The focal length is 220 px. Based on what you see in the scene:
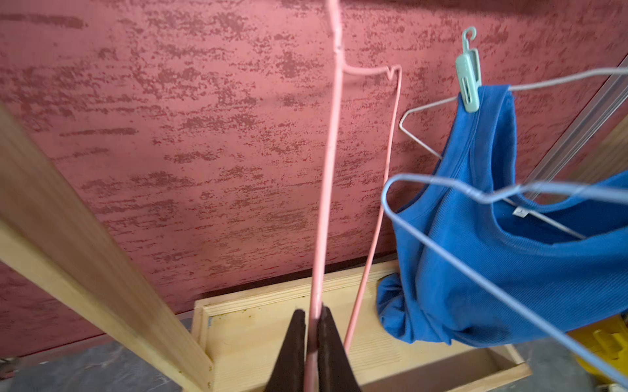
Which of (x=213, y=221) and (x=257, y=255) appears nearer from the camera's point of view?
(x=213, y=221)

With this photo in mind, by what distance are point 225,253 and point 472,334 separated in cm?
42.7

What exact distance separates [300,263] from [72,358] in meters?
0.44

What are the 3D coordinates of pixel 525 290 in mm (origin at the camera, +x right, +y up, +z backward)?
(261, -110, -269)

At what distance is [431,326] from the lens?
407 mm

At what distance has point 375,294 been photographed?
508mm

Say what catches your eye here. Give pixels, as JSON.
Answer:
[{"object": "bare pink hanger", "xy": [325, 170]}, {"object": "white wire hanger", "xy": [428, 108]}]

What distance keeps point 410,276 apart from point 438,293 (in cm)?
5.1

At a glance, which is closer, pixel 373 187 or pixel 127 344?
pixel 127 344

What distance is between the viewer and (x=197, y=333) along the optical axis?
393mm

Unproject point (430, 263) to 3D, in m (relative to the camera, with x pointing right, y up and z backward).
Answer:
(0.183, -0.100, -0.340)

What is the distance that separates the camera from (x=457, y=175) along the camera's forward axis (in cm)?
28.1

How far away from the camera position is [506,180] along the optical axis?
25.1 cm

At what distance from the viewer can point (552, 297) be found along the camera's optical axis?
0.805 feet

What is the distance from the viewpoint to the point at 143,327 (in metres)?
0.21

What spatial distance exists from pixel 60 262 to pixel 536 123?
69.7 cm

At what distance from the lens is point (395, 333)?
43.2 cm
